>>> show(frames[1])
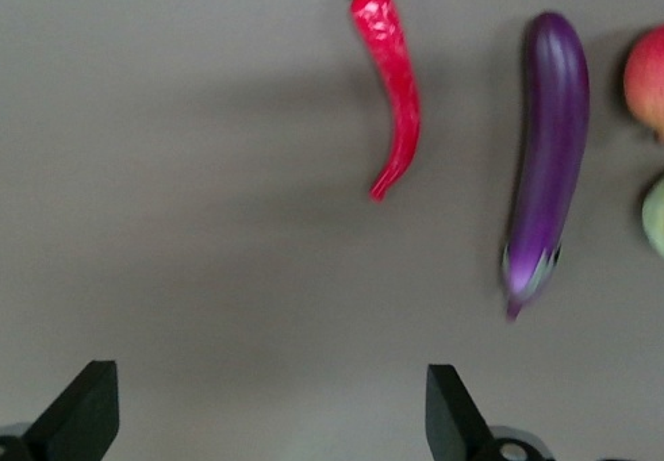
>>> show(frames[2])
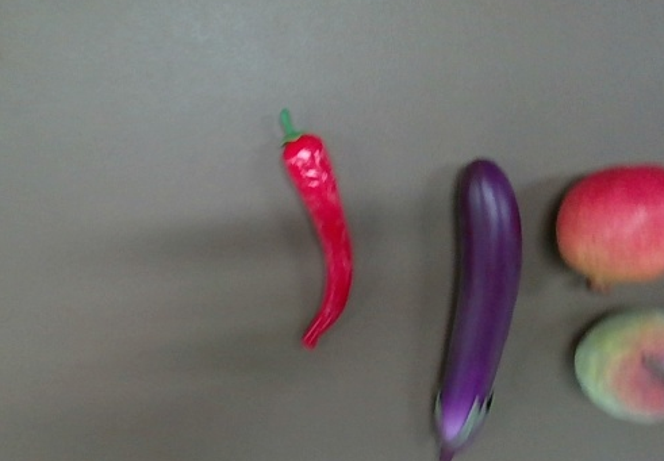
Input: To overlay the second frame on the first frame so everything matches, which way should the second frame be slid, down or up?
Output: Up.
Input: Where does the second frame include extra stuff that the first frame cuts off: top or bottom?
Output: Top.
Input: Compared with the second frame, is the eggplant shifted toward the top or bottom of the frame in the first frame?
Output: Top.
